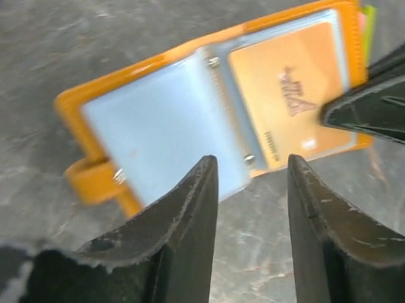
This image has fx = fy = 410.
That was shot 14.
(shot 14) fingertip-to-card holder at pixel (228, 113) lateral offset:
left 0.013 m
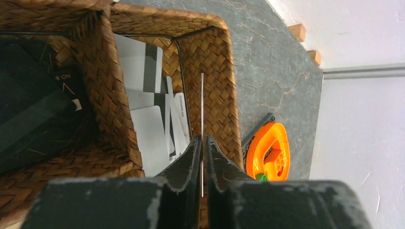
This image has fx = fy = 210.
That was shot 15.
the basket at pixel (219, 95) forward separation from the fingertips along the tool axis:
0.069 m
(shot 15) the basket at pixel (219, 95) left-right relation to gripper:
right
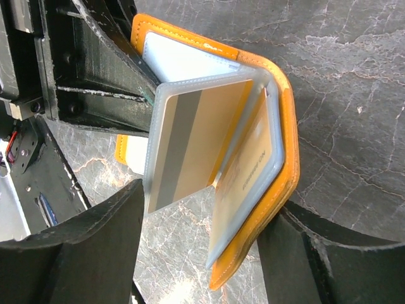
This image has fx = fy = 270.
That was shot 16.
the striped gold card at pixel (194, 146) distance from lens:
0.136 m
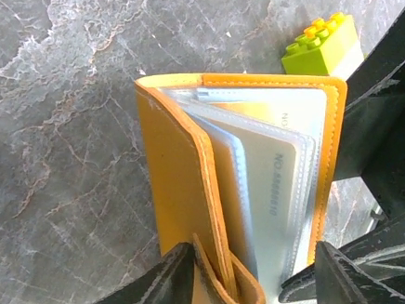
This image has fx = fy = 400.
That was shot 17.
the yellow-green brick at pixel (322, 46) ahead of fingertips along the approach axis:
0.164 m
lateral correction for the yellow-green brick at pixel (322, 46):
right
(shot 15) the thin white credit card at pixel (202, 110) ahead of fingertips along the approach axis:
0.067 m
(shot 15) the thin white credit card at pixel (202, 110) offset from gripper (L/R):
left 0.001 m
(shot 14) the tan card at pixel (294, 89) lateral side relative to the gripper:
right
